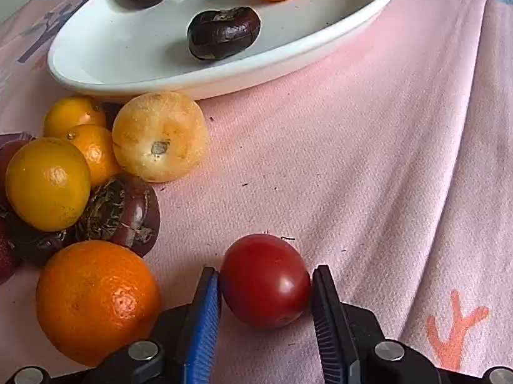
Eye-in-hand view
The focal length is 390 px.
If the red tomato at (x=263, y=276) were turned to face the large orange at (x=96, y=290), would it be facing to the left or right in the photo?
left
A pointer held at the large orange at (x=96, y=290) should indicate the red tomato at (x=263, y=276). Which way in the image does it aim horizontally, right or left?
right
